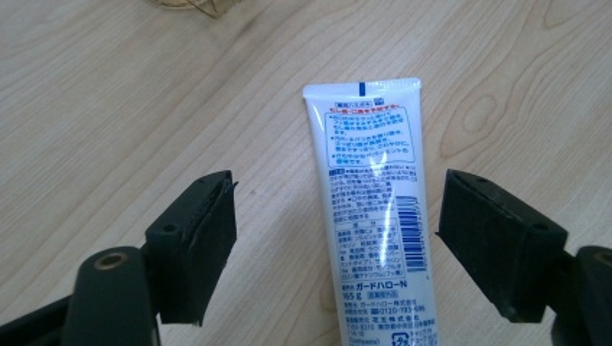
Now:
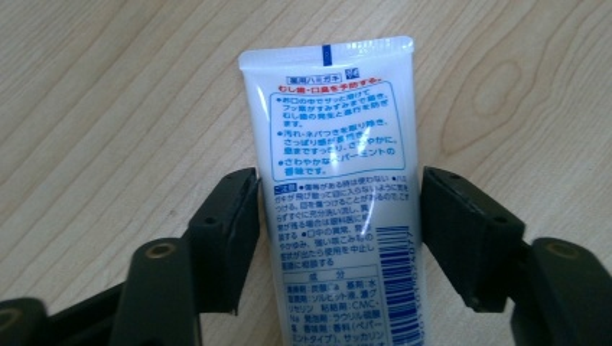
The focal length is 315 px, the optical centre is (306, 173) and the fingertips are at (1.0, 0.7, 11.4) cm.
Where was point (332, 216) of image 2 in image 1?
[367, 189]
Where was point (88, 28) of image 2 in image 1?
[201, 68]
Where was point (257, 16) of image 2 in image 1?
[314, 62]
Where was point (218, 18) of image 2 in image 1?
[287, 63]
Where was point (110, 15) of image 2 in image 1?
[216, 60]
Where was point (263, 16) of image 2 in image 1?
[318, 62]
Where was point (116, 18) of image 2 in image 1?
[219, 62]
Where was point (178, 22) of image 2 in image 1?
[260, 65]
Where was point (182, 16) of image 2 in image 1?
[263, 62]
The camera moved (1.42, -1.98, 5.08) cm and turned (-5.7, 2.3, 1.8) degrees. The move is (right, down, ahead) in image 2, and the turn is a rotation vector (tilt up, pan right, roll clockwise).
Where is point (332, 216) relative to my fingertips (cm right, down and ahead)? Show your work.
Match in image 1: (367, 189)
Lens distortion: small
Without the rotation = (367, 189) rotated by (5.7, -2.3, -1.8) degrees = (354, 156)
Parallax in y = 156 - 216 = -60 px
Pixels from centre = 156 - 173 = -17 px
Depth = (focal length × move down - pixels from centre × move ahead) / parallax = (315 × (-1.98) - (-17) × 5.08) / (-60) = (-623.7 - (-86.36)) / (-60) = -537.34 / (-60) = 9.0 cm
Right of the camera = (x - centre x) × depth / focal length = (332 - 306) × 9.0 / 315 = 0.7 cm
Down from the camera = (y - centre y) × depth / focal length = (216 - 173) × 9.0 / 315 = 1.2 cm
From the fingertips = (right, down, depth) - fingertips = (0.7, 1.2, 9.0) - (1.0, 0.7, 11.4) = (-0.3, 0.5, -2.4) cm
Would closing now pinch that exact spot? yes
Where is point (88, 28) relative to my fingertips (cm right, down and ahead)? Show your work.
Match in image 1: (201, 68)
Lens distortion: small
Without the rotation = (201, 68) rotated by (5.7, -2.3, -1.8) degrees = (178, 34)
Parallax in x = 178 - 88 = 90 px
Pixels from centre = 178 - 306 = -128 px
Depth = (focal length × move right - pixels from centre × move ahead) / parallax = (315 × 1.42 - (-128) × 5.08) / 90 = (447.3 - (-650.24)) / 90 = 1097.54 / 90 = 12.2 cm
Right of the camera = (x - centre x) × depth / focal length = (88 - 306) × 12.2 / 315 = -8.4 cm
Down from the camera = (y - centre y) × depth / focal length = (28 - 173) × 12.2 / 315 = -5.6 cm
From the fingertips = (right, down, depth) - fingertips = (-8.4, -5.6, 12.2) - (1.0, 0.7, 11.4) = (-9.4, -6.3, 0.8) cm
Would closing now pinch that exact spot? no
